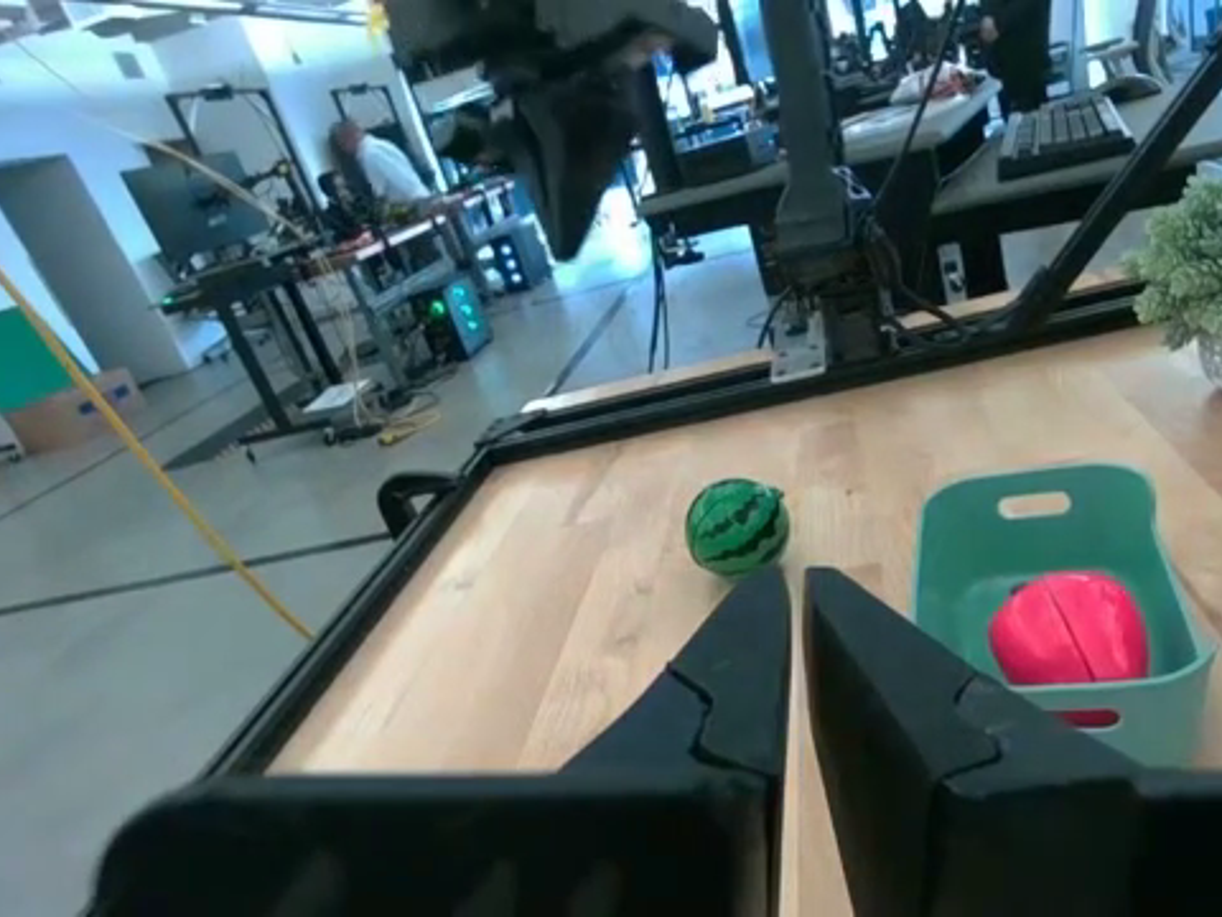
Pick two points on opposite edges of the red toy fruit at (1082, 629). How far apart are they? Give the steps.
True size ≈ 5.7 cm
Endpoints: (989, 629), (1144, 629)
Size in pixels = 1144 − 989 = 155 px
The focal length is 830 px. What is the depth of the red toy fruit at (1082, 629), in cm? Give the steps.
Distance from the camera = focal length × true size ÷ size in pixels = 830 × 5.7 ÷ 155 = 30.5 cm
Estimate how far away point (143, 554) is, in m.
3.46
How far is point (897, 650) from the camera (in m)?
0.08
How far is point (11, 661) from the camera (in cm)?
280.8
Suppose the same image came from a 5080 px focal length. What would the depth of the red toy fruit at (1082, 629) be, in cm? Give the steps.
Distance from the camera = focal length × true size ÷ size in pixels = 5080 × 5.7 ÷ 155 = 186.8 cm
